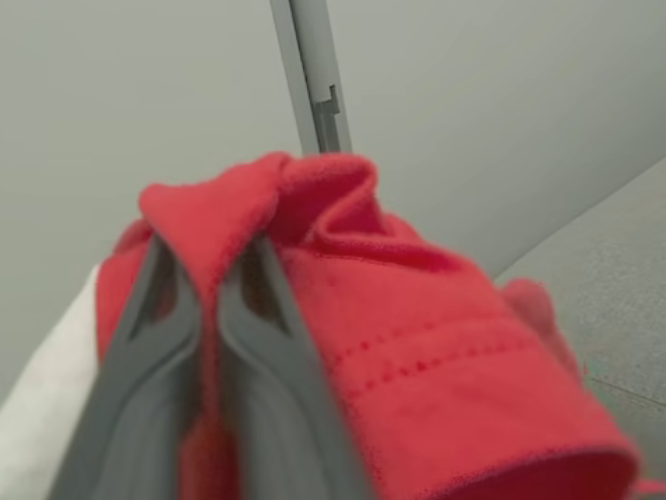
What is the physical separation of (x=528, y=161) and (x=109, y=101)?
2.309ft

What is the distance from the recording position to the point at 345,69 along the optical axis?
31.55 inches

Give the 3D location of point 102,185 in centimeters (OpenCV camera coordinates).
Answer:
(-21.5, -6.1, 62.1)

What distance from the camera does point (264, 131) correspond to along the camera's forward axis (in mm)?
739

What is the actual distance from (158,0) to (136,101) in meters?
0.10

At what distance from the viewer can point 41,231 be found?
58.8cm

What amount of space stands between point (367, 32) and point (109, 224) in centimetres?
39.0

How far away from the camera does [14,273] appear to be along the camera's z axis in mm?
580

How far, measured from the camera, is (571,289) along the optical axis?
23.96 inches

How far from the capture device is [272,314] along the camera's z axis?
83 millimetres

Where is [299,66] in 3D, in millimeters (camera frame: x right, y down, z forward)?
(-36, -206, 755)

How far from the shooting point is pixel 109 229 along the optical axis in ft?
2.08

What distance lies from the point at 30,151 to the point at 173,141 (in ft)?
0.48

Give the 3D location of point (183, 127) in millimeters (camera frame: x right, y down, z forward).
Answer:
(-148, -123, 667)

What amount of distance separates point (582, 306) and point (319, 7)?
16.30 inches

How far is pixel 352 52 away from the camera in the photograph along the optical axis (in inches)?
31.55

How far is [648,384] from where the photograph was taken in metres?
0.51
